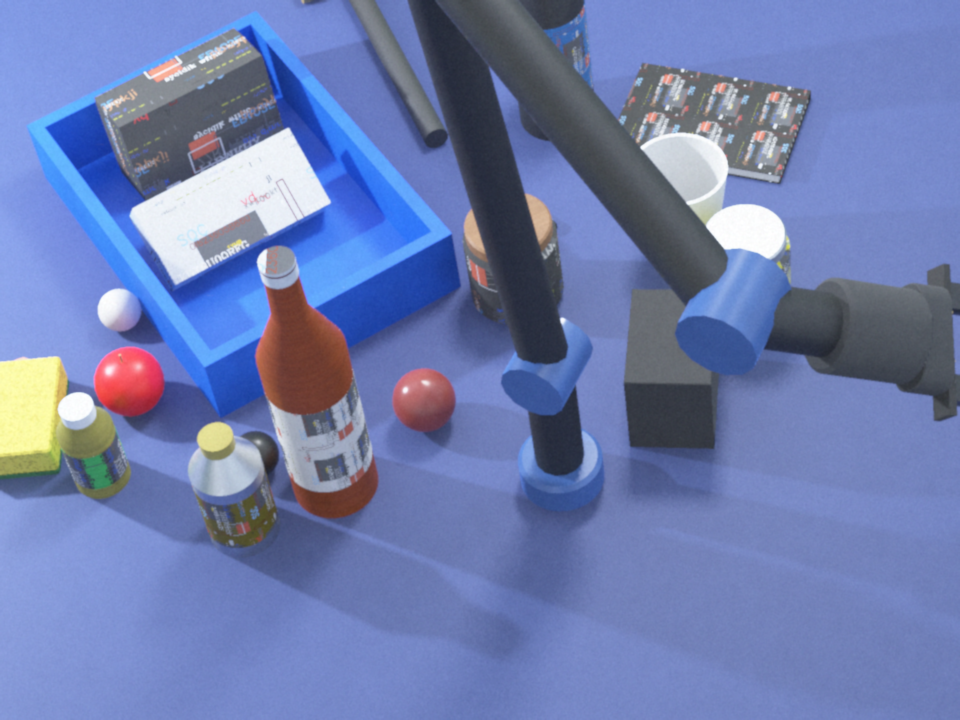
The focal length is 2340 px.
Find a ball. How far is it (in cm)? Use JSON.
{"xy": [424, 400], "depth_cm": 205.8}
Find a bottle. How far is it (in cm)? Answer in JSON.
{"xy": [313, 397], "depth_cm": 191.9}
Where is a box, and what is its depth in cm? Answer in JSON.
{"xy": [665, 379], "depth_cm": 199.0}
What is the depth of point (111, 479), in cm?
207.7
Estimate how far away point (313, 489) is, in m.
2.020
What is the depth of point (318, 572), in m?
2.017
